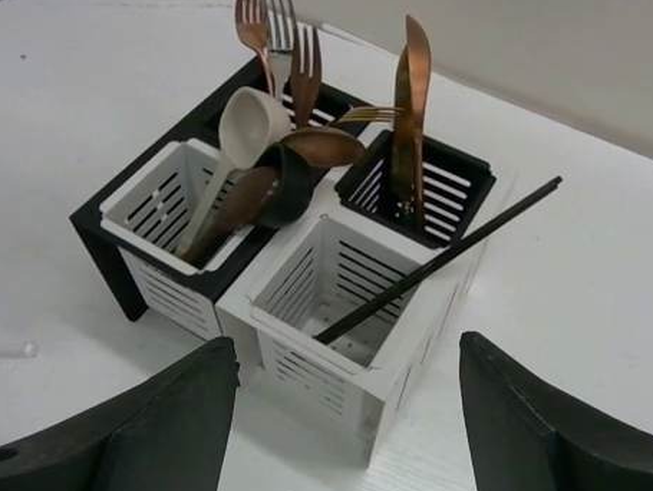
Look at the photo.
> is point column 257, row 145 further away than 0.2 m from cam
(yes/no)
Yes
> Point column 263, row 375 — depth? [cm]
Approximately 40.9 cm
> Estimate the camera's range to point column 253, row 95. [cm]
Approximately 34.1 cm
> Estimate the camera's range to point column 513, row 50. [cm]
Approximately 57.6 cm
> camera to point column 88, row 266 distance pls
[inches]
Approximately 18.9 in
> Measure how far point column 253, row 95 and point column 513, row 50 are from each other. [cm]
Approximately 35.0 cm
